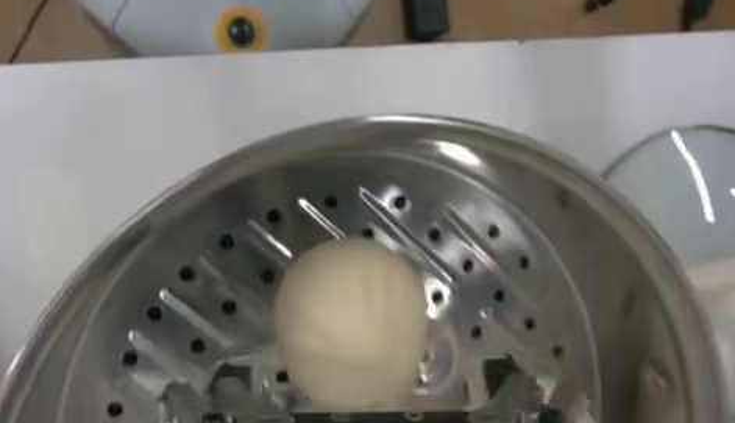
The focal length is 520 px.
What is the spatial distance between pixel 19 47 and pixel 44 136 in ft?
2.731

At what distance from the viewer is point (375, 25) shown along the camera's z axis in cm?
120.9

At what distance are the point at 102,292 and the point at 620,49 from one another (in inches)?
18.24

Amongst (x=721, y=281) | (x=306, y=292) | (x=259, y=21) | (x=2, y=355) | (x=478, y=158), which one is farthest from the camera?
(x=259, y=21)

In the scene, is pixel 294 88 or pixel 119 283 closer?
pixel 119 283

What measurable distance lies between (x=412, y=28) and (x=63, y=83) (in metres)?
0.970

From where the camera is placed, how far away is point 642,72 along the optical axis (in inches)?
19.01

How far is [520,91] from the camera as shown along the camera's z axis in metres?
0.449

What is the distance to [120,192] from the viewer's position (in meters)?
0.356

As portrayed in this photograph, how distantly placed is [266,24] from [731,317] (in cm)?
75.7

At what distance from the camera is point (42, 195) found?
0.342 meters

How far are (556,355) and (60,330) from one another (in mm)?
240

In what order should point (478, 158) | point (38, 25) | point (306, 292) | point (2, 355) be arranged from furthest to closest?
point (38, 25) → point (2, 355) → point (478, 158) → point (306, 292)

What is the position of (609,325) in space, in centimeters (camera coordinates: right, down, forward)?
(12.4, 5.9, 26.9)

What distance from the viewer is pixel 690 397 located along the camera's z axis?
0.759 feet

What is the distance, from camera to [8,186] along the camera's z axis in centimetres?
33.7

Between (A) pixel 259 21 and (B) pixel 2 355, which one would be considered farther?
(A) pixel 259 21

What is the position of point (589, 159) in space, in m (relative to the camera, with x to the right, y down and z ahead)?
(0.194, -0.044, 0.466)

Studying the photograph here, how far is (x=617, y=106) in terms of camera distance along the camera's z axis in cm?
47.5

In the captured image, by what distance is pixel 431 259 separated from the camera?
0.865 ft

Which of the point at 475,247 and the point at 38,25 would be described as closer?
the point at 475,247

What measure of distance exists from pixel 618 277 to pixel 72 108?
353 millimetres

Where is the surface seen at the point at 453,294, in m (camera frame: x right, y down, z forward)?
(0.044, 0.043, 0.267)
